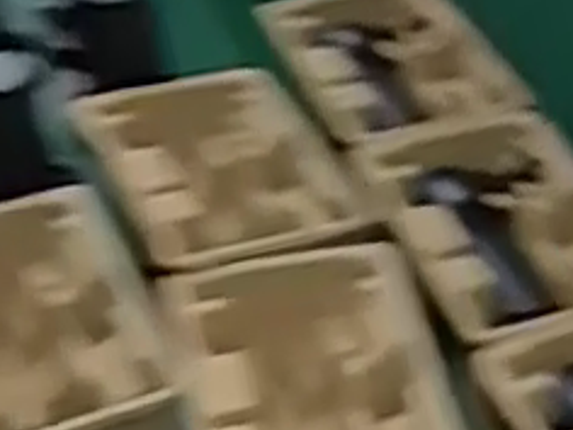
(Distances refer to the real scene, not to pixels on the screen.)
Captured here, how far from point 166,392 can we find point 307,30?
1.343 ft

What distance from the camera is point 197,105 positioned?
1044 millimetres

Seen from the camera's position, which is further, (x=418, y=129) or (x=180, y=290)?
(x=418, y=129)

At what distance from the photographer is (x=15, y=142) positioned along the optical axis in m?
1.007

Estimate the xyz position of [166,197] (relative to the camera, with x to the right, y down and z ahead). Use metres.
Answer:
(-0.078, -0.011, 0.925)

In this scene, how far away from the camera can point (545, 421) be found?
2.505 feet

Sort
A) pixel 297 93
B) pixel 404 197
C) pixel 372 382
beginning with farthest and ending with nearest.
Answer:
1. pixel 297 93
2. pixel 404 197
3. pixel 372 382

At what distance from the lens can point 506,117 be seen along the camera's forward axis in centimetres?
99.4

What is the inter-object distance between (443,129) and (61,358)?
1.032 ft

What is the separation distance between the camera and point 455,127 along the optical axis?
1005mm

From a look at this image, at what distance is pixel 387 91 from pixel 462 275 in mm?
268

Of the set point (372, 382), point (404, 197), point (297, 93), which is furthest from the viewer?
point (297, 93)

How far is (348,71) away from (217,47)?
0.340 ft

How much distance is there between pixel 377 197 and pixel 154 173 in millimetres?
154

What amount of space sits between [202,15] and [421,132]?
0.699 feet

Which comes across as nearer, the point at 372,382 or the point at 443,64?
the point at 372,382

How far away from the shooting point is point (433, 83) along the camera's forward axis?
108.6cm

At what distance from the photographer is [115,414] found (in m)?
0.781

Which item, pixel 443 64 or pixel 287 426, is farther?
pixel 443 64

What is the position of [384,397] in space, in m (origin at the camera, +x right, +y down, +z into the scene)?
(0.058, 0.108, 0.811)

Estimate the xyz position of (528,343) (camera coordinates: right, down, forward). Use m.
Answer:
(0.147, 0.078, 0.826)

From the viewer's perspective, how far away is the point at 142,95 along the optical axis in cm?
103.5

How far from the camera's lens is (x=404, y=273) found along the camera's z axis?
0.858 meters
